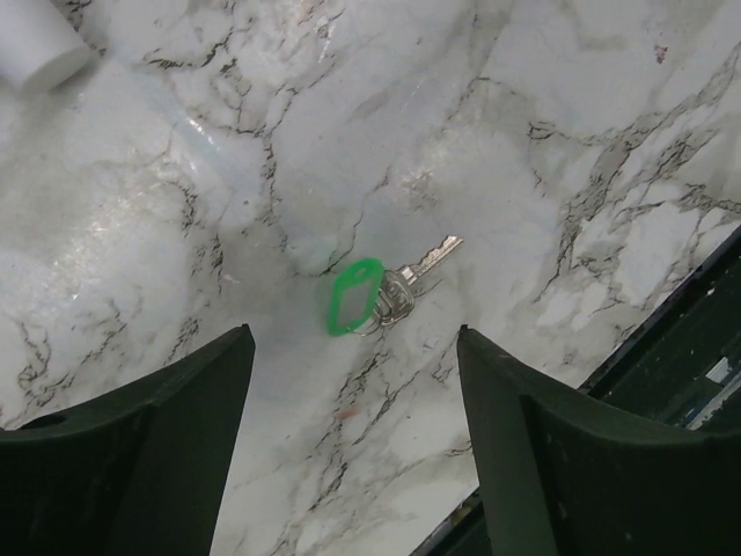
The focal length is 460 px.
If the white tube located at (42,52) is dragged toward the key located at (391,290), which side of the white tube located at (42,52) trails, right or left?
Left.
With a depth crop keeping only points closer than some threshold, which of the white tube located at (42,52) or the key located at (391,290) could be kept while the other is removed?
The white tube.
If a finger tracing straight across the picture must touch the white tube located at (42,52) before the key located at (391,290), does it start from the right or left?
Left.
Discarding the one that sits lower in the picture, which of the key located at (391,290) or the white tube located at (42,52) is kept?
The white tube.
In the OpenGL convention, where the camera looks down the negative z axis, which object has a z value nearer to zero, the key located at (391,290) or the white tube located at (42,52)?
The white tube.
